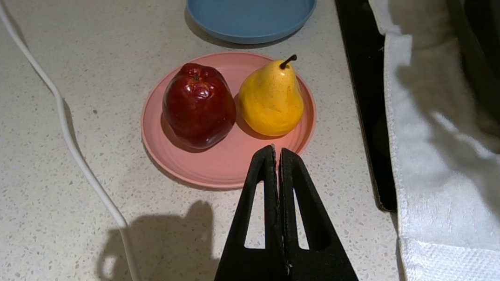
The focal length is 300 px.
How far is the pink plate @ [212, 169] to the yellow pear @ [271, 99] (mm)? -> 96 mm
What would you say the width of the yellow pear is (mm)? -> 66 mm
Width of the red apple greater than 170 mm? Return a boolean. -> false
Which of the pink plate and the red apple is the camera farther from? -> the pink plate
